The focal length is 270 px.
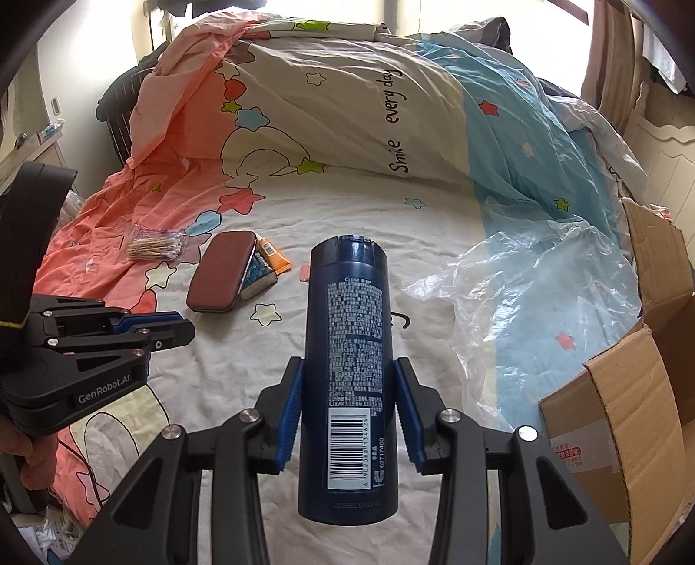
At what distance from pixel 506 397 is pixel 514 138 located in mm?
397

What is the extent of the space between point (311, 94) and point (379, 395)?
463mm

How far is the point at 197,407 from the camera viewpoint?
8.08 inches

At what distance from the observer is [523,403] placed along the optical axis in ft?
0.691

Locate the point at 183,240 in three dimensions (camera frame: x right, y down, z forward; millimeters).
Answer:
(-237, -81, 325)

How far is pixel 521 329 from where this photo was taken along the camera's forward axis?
258mm

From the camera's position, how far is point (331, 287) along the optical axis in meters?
0.121

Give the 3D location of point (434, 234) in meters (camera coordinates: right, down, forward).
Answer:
(0.119, -0.087, 0.349)

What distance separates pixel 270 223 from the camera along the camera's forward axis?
0.356m

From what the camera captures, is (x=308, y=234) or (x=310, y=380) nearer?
(x=310, y=380)

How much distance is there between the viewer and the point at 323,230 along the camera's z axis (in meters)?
0.347

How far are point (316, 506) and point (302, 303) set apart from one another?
0.218m

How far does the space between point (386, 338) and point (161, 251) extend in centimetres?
35.3

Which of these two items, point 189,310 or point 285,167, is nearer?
point 189,310

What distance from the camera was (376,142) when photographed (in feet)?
1.266

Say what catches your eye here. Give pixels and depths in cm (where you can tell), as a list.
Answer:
- dark blue bottle (348, 330): 10.9 cm
- crumpled clear plastic bag (534, 278)
- folded quilt (348, 109): 35.6 cm
- open cardboard box (630, 413)

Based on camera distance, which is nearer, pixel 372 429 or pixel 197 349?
pixel 372 429

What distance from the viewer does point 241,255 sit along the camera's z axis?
0.893 ft
